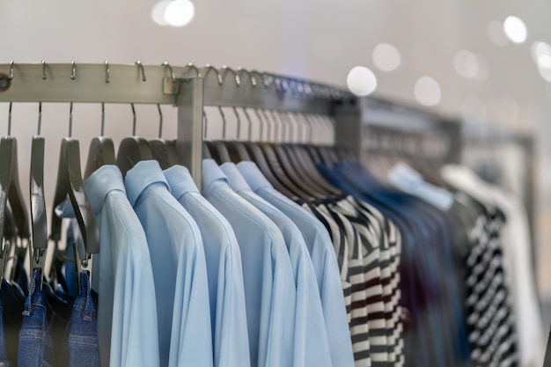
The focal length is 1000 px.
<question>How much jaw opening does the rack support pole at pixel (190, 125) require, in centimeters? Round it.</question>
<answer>3</answer>
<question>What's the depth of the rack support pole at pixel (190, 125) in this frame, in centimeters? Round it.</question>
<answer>142</answer>
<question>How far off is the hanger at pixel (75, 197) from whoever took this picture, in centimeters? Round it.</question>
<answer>130</answer>
